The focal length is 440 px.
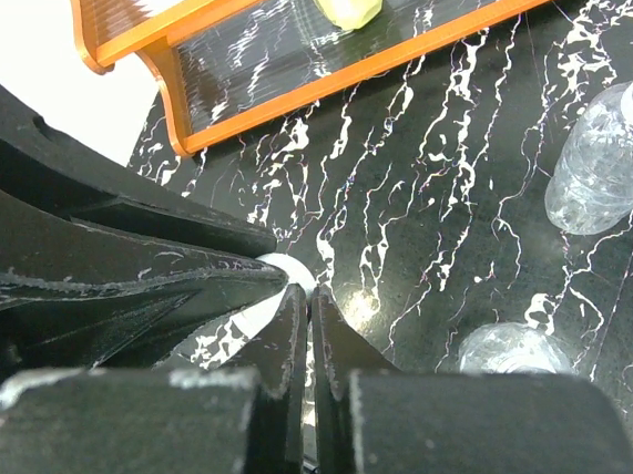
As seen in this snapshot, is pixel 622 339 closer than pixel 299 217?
Yes

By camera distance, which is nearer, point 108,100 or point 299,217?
point 299,217

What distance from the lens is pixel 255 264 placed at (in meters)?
0.133

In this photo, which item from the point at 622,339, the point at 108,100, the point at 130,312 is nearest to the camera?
the point at 130,312

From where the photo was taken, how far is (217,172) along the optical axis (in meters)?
0.543

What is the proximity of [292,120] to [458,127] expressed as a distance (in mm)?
192

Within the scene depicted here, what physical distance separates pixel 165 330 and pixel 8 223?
6.3cm

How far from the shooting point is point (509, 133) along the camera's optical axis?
1.423 ft

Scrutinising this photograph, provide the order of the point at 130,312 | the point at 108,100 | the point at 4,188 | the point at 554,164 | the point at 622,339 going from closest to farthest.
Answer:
the point at 4,188
the point at 130,312
the point at 622,339
the point at 554,164
the point at 108,100

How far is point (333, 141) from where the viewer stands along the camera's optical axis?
0.497 meters

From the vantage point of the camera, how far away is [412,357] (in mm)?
421

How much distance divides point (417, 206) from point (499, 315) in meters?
0.132

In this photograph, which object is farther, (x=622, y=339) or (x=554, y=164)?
(x=554, y=164)

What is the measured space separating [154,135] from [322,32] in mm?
261

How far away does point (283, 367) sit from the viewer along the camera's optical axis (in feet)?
0.267

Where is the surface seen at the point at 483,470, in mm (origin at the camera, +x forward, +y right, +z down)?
(29, 11, 16)

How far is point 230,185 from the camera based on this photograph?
1.748ft

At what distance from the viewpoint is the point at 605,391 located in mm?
363

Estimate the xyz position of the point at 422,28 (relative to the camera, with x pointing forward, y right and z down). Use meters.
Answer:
(0.487, 0.119, -0.235)

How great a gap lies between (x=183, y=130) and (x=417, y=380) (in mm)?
559

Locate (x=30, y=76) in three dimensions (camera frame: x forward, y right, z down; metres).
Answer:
(0.511, -0.340, -0.191)

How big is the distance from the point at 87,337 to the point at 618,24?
1.719ft

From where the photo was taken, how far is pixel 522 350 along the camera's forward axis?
0.229 meters
